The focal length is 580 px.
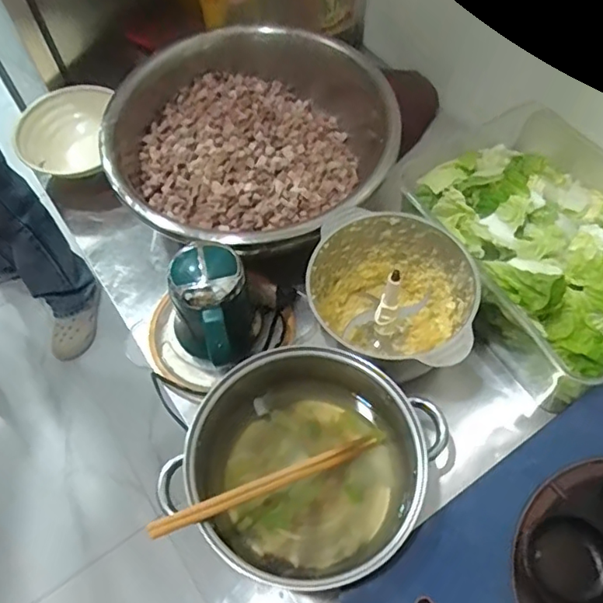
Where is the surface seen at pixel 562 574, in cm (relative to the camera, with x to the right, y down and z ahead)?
(23.6, 24.8, 52.2)

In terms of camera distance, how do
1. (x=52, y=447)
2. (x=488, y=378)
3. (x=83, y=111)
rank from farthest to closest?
(x=52, y=447) > (x=83, y=111) > (x=488, y=378)

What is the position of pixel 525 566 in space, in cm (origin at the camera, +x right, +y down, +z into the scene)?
(20.7, 24.5, 53.3)

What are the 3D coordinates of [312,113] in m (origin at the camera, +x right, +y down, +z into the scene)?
(0.018, -0.294, 0.902)

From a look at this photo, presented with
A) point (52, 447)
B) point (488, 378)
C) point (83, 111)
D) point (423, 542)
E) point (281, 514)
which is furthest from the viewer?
point (52, 447)

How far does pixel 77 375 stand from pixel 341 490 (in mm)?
1190

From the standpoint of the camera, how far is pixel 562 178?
2.474 ft

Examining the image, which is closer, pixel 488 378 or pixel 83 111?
pixel 488 378

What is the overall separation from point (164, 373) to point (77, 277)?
0.94 meters

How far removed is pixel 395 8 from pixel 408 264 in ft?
1.61

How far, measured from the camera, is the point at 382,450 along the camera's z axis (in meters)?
0.66

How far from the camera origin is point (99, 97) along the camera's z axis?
2.949 feet

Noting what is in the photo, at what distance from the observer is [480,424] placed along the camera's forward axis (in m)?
0.85

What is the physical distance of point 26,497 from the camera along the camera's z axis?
1579mm

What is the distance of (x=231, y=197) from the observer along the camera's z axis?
77.2cm

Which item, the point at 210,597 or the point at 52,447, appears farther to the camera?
the point at 52,447

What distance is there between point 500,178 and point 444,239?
0.14m

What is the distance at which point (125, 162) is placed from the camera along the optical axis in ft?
2.66

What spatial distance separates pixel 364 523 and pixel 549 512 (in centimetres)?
18.5

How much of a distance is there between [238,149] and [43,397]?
1.17 metres

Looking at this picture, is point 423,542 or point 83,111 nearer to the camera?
point 423,542

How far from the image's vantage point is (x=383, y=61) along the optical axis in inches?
39.83

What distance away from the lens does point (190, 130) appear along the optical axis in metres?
0.82
